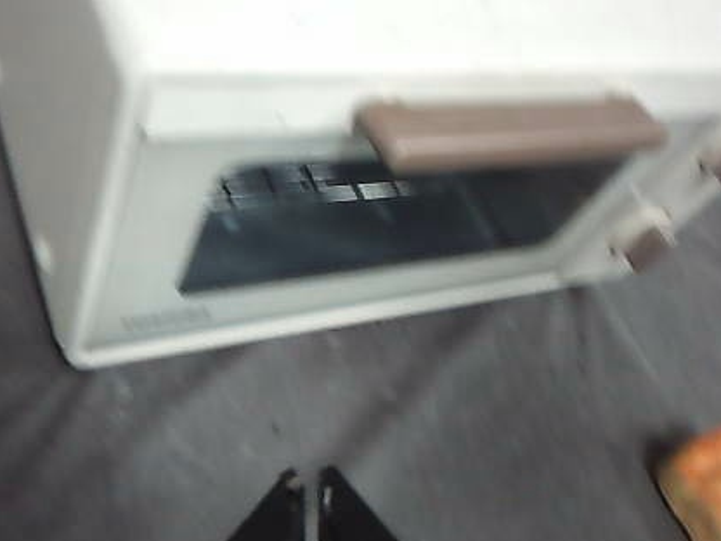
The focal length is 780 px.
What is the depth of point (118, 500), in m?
0.351
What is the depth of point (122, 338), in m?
0.348
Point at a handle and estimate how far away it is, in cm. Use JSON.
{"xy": [435, 137], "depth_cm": 26.4}
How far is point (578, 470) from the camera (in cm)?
45.0
